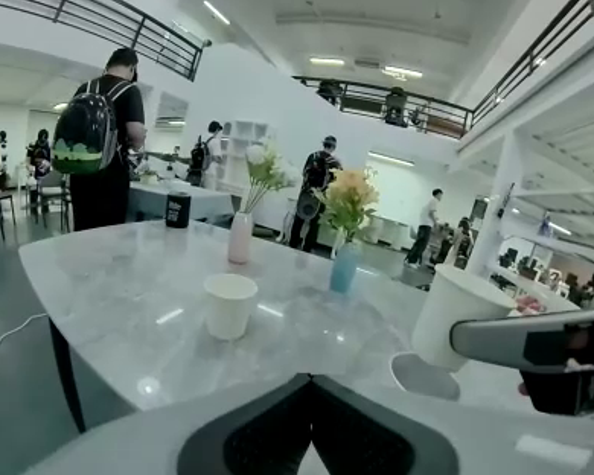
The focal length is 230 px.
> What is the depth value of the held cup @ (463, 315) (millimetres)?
About 134 mm
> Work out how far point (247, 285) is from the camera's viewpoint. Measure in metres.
About 0.316 m
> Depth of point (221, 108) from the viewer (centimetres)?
About 403.1 cm
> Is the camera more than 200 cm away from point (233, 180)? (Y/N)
Y
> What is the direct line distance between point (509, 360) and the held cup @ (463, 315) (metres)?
About 0.045 m
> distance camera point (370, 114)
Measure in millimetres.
About 5002 mm
